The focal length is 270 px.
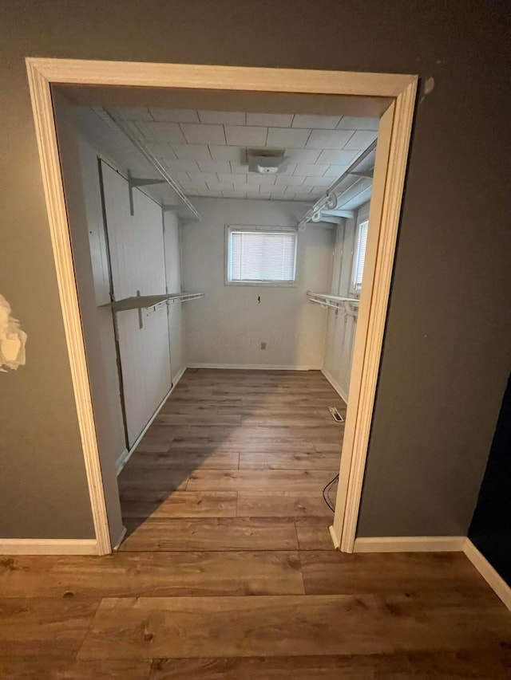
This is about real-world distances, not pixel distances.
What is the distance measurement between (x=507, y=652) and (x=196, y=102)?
2.48 meters

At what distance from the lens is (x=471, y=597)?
1241 millimetres

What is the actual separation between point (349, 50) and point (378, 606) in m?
2.22

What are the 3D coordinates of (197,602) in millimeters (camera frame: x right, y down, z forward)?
(-260, 1178, 1193)

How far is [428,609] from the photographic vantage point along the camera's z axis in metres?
1.20

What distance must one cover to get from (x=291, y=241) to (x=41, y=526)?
12.7 feet

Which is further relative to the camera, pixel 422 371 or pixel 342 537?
pixel 342 537

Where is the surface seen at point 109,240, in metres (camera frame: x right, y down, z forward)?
(-1.00, -0.69, 1.83)

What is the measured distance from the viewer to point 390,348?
1.17 meters

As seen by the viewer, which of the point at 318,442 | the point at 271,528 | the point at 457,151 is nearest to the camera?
the point at 457,151

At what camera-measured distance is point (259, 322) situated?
13.5 ft

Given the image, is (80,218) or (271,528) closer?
(80,218)

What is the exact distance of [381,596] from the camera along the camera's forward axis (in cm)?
124

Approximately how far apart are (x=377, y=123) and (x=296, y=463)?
8.02ft

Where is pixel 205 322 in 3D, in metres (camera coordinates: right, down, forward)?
(-0.77, -0.27, 4.09)

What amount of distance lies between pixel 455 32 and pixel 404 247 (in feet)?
2.28

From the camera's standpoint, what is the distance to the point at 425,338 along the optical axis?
1.16m

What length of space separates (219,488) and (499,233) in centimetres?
205

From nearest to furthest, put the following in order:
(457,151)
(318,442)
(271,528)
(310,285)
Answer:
(457,151), (271,528), (318,442), (310,285)

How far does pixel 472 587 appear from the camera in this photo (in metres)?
1.28

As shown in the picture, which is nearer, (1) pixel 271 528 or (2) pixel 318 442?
(1) pixel 271 528

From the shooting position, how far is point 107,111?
60.2 inches

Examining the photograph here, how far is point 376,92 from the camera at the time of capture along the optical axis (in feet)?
3.06
